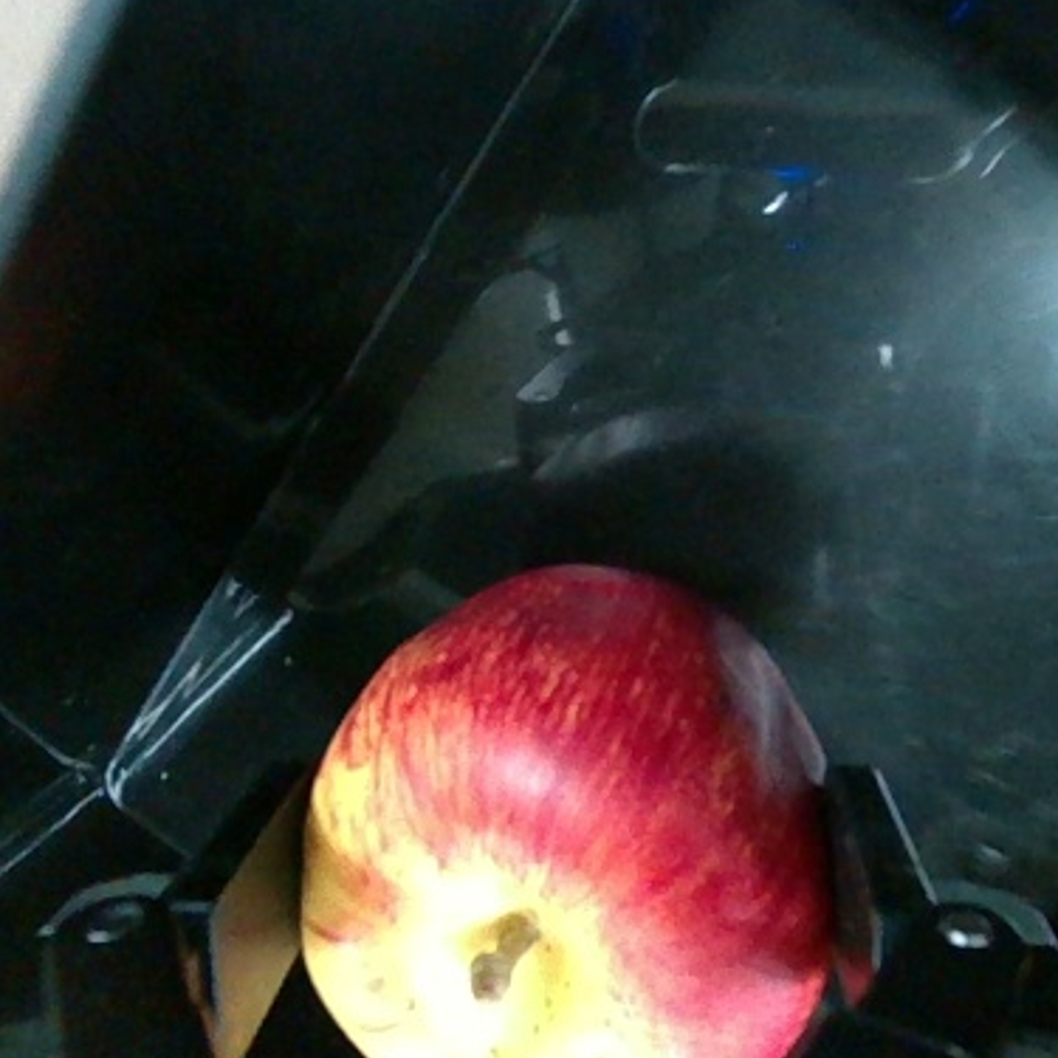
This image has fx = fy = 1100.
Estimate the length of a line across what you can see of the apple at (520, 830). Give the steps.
Real span: about 6.7 cm
Opposite edges: (306, 830), (822, 830)
Span in the image = 822 - 306 = 516 px
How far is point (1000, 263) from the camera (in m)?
0.176
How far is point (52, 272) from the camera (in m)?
0.106
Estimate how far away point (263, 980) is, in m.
0.137
